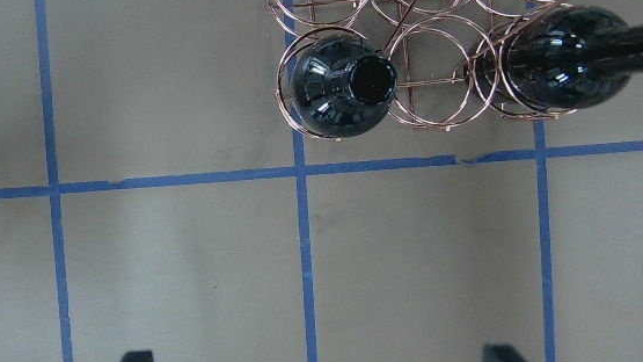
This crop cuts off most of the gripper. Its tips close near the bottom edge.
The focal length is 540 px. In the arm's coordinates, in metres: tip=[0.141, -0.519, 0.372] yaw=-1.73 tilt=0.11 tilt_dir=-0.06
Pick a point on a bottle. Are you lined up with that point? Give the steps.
Bottle: at (343, 80)
Spot straight below the gripper: (293, 228)
Offset right in the picture ≈ 0.024 m
Offset up in the picture ≈ 0.103 m
Picture right, in the arm's axes = (cos(yaw), sin(yaw)) = (cos(-1.73), sin(-1.73)) = (-0.159, -0.987)
Picture up, in the arm's axes = (-sin(yaw), cos(yaw)) = (0.987, -0.159)
Move = offset right × picture right + offset up × picture up = 0.024 × (-0.159, -0.987) + 0.103 × (0.987, -0.159) = (0.098, -0.040) m
Target = tip + move = (0.141, -0.519) + (0.098, -0.040) = (0.239, -0.559) m
Distance to move = √(0.098² + (-0.040)²) = 0.106 m
Lined up (within 0.02 m)? 0.106 ≥ 0.02, so no
